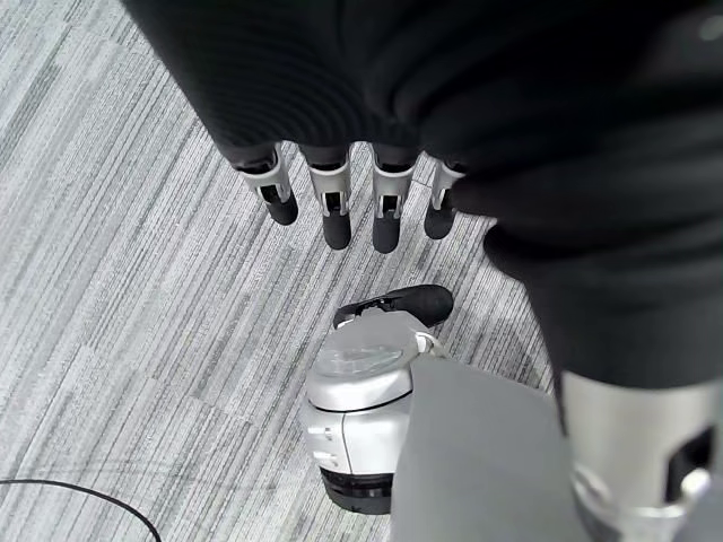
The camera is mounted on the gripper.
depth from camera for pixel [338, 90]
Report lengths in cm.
Pixel [338, 90] sits about 7.5 cm away.
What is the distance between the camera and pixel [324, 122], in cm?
Looks like 8.6 cm.
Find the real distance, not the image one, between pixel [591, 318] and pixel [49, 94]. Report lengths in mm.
Just about 776 mm.
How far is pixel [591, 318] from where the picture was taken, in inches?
2.8 in or so.
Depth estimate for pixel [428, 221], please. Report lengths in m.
Close to 0.177 m.
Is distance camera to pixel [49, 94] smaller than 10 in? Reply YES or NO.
NO
